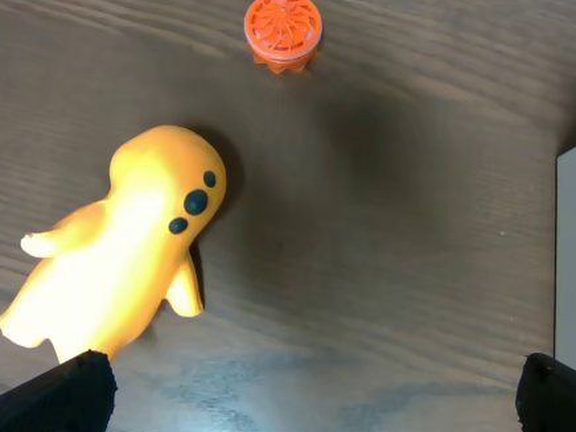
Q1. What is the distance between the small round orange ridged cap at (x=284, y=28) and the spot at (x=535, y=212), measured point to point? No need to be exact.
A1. Going straight from the small round orange ridged cap at (x=284, y=28) to the spot at (x=535, y=212) covers 8 inches.

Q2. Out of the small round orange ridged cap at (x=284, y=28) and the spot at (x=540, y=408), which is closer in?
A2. Comparing how far the small round orange ridged cap at (x=284, y=28) and the spot at (x=540, y=408) are from the camera, the nearer is the spot at (x=540, y=408).

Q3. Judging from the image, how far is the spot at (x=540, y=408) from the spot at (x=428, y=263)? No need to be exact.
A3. In the real scene, the spot at (x=540, y=408) and the spot at (x=428, y=263) are separated by 8 inches, point to point.

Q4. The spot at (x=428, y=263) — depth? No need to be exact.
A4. The spot at (x=428, y=263) has a depth from the camera of 11 inches.

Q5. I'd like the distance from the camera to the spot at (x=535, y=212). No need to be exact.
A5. The spot at (x=535, y=212) has a depth from the camera of 11 inches.

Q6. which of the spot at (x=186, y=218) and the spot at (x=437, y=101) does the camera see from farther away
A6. Of the two, the spot at (x=186, y=218) and the spot at (x=437, y=101), the farther is the spot at (x=437, y=101).

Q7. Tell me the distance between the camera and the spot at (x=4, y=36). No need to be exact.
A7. Looking through the camera, the spot at (x=4, y=36) is about 12 inches away.

